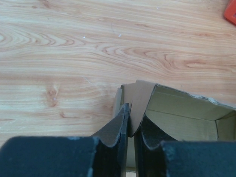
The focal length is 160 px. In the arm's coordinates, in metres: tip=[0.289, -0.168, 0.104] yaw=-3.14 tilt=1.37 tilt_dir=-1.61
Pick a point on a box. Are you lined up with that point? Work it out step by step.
Box: at (185, 126)
Where the gripper would land, going straight down: (131, 107)
Error right in the image ≈ 0.109 m
Error up in the image ≈ 0.011 m, ignoring height (the point only appears below the landing spot because of the viewpoint)
Image right, in the arm's axes = (cos(yaw), sin(yaw)) = (cos(-3.14), sin(-3.14)) = (-1.000, -0.002)
Image up, in the arm's axes = (-sin(yaw), cos(yaw)) = (0.002, -1.000)
Move = error right × image right + error up × image up = 0.109 × (-1.000, -0.002) + 0.011 × (0.002, -1.000) = (-0.109, -0.011) m
Target = tip + move = (0.289, -0.168) + (-0.109, -0.011) = (0.180, -0.179) m
Distance to move = √((-0.109)² + (-0.011)²) = 0.110 m
Lined up (within 0.02 m)? 0.110 ≥ 0.02, so no
